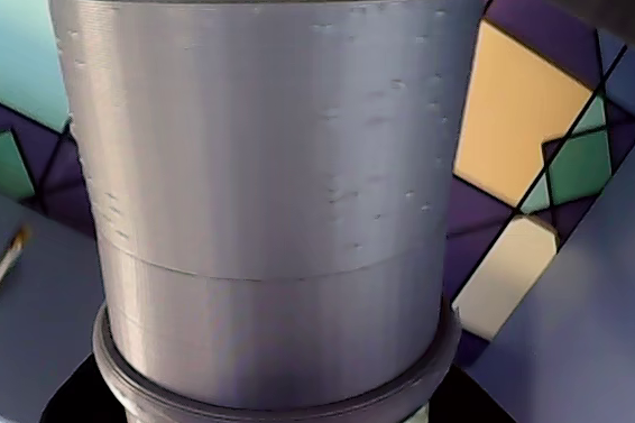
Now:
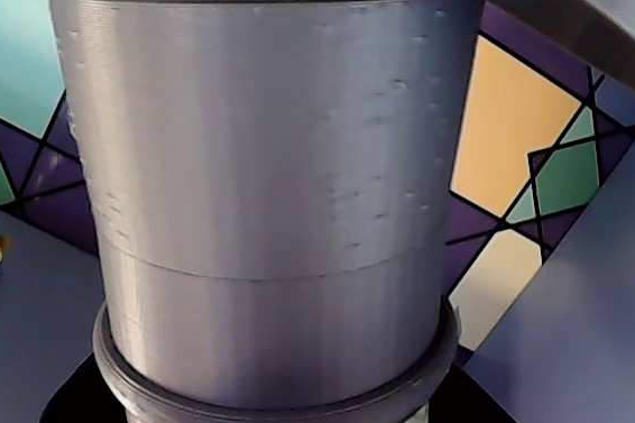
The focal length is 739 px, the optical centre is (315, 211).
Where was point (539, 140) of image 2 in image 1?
[552, 130]
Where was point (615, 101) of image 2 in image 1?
[625, 91]
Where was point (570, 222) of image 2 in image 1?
[583, 212]
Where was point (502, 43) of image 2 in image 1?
[508, 32]
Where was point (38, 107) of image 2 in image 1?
[58, 100]
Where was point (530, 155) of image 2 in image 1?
[543, 144]
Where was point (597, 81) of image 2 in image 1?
[607, 71]
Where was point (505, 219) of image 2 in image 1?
[519, 208]
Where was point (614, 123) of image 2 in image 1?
[625, 113]
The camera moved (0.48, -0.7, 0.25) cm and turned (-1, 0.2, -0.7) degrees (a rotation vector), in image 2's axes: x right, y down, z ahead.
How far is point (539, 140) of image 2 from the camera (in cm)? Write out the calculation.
In image 1: (552, 130)
Lens distortion: small
Without the rotation = (552, 130) rotated by (1, -0.2, 0.7) degrees = (551, 120)
Disparity in y = 120 − 140 = -20 px
Pixels from centre = 120 − 211 = -91 px
Depth = (focal length × move down − pixels from centre × move ahead) ÷ disparity = (739 × (-0.7) − (-91) × 0.25) ÷ (-20) = (-517.3 − (-22.75)) ÷ (-20) = -494.55 ÷ (-20) = 24.7 cm
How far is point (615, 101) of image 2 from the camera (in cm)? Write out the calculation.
In image 1: (625, 91)
Lens distortion: too large to triangulate
Estimated depth ≈ 23.5 cm
